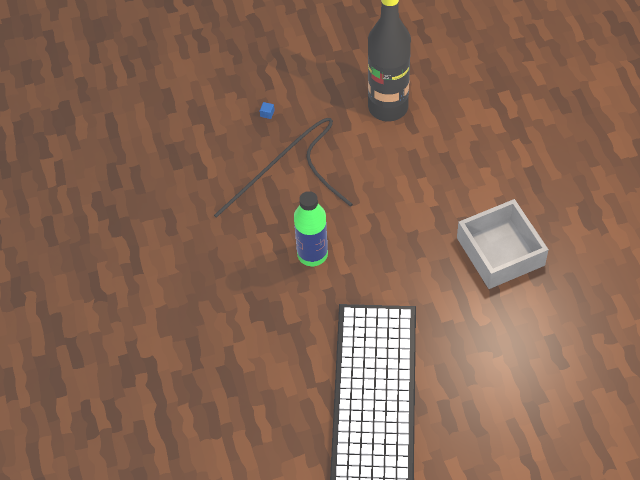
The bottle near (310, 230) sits seven feet from the camera.
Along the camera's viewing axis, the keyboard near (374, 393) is seven feet out.
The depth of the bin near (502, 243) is seven feet.
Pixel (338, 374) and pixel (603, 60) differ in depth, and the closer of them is pixel (338, 374).
